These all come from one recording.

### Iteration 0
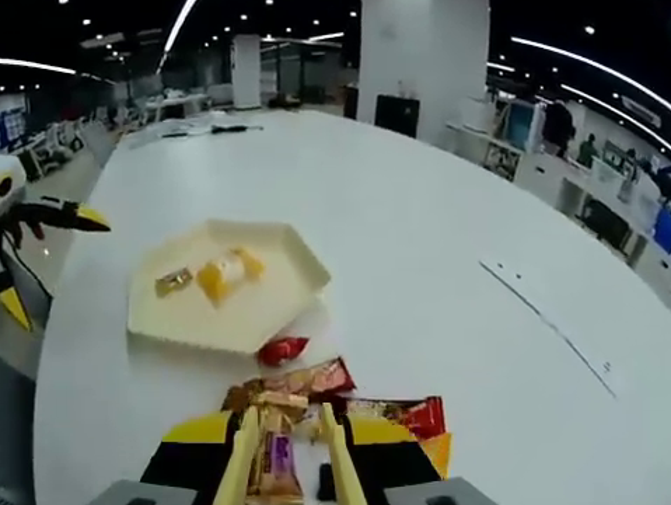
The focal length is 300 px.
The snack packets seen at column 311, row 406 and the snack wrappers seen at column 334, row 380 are 28 mm apart.
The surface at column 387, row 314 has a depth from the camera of 302 mm.
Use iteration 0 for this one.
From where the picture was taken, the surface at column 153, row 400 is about 184 mm away.
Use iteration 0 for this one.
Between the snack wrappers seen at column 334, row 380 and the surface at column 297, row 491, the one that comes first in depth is the surface at column 297, row 491.

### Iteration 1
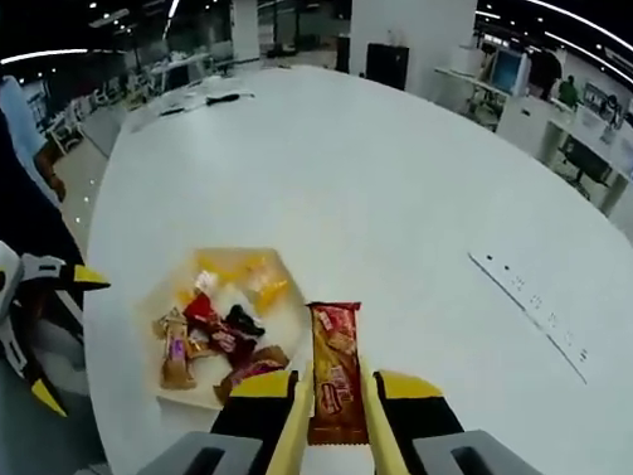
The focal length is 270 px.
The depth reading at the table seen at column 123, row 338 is 272 mm.
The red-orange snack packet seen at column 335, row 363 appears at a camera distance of 123 mm.

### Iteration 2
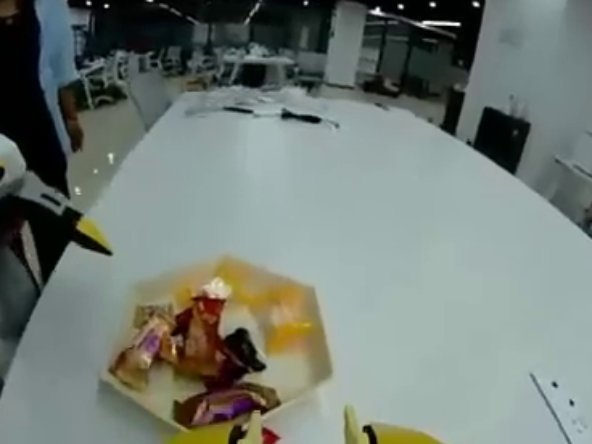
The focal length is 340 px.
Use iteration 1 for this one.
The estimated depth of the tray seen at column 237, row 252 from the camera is 331 mm.
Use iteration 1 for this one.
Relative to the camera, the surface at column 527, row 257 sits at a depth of 345 mm.
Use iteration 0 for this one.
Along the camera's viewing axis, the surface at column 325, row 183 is 605 mm out.
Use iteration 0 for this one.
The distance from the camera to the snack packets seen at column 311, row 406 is 195 mm.
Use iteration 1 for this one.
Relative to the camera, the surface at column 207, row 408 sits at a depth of 221 mm.
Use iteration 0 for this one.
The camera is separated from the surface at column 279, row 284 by 315 mm.
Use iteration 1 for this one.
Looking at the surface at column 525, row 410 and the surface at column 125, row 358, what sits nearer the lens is the surface at column 525, row 410.
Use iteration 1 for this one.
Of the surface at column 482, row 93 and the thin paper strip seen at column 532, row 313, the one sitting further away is the surface at column 482, row 93.
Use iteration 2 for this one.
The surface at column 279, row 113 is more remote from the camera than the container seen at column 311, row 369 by 894 mm.
